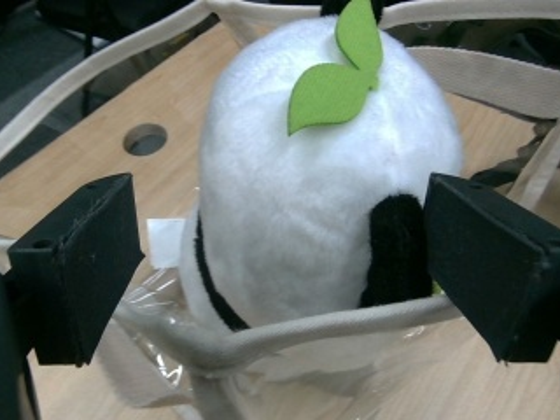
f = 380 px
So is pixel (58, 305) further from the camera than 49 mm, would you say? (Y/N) Y
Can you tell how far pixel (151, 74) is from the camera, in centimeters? Close to 46.5 cm.
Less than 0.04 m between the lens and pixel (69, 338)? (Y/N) N
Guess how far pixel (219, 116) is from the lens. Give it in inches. That's 5.0 in.
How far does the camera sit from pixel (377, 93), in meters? The depth is 0.116 m.
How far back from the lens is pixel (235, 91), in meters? Looks like 0.126 m.
